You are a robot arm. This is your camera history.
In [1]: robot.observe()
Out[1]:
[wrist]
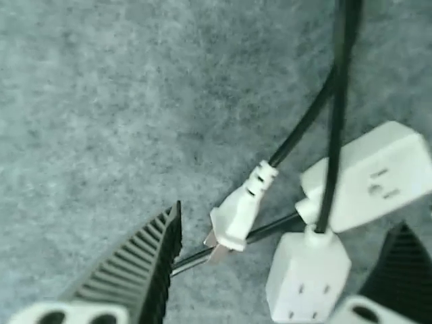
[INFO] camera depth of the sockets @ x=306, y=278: 14.4 cm
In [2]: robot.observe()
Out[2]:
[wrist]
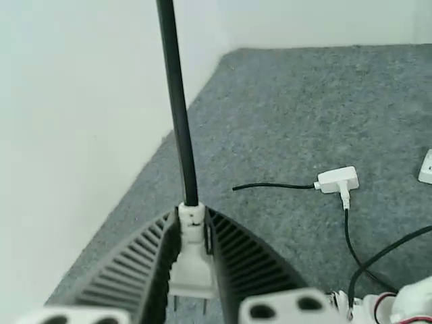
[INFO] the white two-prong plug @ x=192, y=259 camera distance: 12.4 cm
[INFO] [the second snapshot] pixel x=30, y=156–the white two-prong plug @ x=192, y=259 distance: 40.7 cm
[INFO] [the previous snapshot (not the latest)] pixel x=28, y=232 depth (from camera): 15.3 cm
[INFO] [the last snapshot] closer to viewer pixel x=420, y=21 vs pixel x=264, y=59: Pixel x=420, y=21
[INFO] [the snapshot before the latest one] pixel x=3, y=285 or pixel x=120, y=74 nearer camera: Pixel x=120, y=74
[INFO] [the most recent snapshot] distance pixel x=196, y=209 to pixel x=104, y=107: 44.8 cm
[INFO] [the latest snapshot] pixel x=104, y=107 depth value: 51.6 cm
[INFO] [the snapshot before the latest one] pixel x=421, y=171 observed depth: 13.4 cm
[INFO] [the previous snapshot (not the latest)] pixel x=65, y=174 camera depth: 14.4 cm
